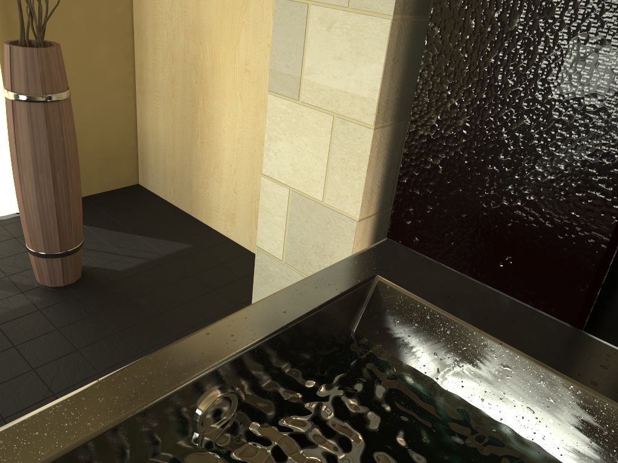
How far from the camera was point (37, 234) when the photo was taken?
2120 millimetres

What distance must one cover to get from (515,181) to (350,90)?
557 millimetres

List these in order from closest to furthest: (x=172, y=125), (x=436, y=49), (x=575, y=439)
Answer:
(x=575, y=439) < (x=436, y=49) < (x=172, y=125)

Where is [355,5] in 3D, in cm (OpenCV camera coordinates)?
(13, -62, 153)

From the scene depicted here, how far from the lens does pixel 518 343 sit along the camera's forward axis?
39.6 inches

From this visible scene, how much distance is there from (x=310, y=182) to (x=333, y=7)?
56 cm

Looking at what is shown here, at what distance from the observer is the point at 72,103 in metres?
2.79

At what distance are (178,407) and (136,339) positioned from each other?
1277 mm

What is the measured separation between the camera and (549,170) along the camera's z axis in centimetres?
130

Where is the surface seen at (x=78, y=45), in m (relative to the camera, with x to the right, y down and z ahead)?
(-1.16, -0.90, 2.71)

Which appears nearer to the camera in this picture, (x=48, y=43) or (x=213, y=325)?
(x=213, y=325)

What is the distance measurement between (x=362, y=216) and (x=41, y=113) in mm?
1204

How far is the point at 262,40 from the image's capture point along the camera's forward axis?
2261 millimetres

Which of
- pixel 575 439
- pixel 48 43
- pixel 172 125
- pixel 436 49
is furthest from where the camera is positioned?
pixel 172 125

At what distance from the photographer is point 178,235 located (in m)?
2.76

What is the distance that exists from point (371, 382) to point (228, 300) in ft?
4.44

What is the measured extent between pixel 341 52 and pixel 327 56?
2.2 inches

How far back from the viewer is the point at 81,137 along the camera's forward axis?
2903mm

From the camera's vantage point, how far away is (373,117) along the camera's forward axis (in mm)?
1585

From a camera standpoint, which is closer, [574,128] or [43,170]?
[574,128]

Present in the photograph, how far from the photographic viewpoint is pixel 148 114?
301cm

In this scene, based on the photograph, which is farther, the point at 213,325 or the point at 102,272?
the point at 102,272

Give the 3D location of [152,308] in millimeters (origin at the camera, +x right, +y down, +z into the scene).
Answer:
(-643, 349, 2195)
